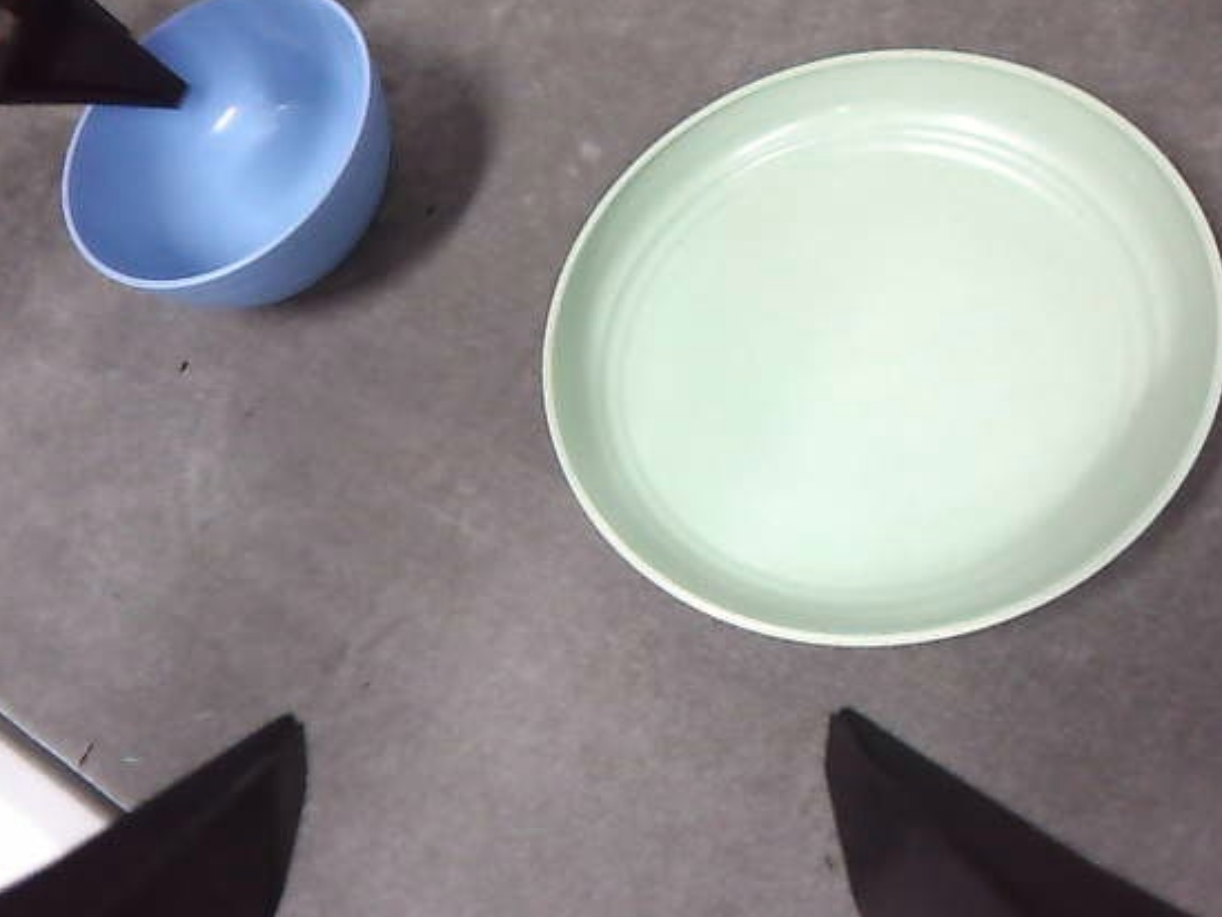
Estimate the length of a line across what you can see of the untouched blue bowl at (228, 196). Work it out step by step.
Actual span ≈ 13.0 cm
Opposite edges: (70, 145), (388, 145)
Apparent span = 388 − 70 = 318 px
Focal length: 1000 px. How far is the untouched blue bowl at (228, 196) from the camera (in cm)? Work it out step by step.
Depth = focal length × actual span ÷ apparent span = 1000 × 13.0 ÷ 318 = 40.9 cm
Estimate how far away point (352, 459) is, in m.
0.38
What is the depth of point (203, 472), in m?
0.40
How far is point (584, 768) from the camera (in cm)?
31.4
